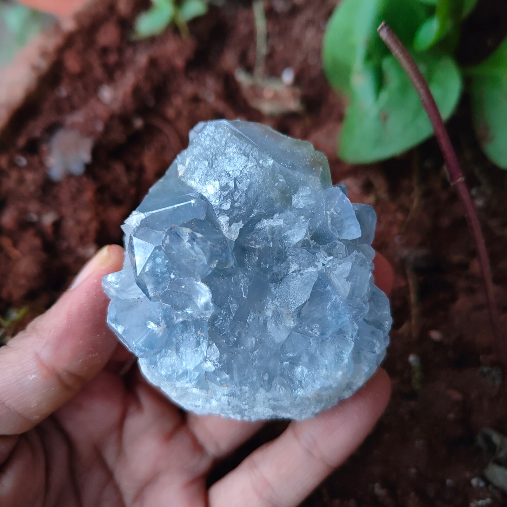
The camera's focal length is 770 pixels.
<question>open gripper how much for the raw celestite specimen? Reply in plain English.</question>
<answer>roughly 62 millimeters</answer>
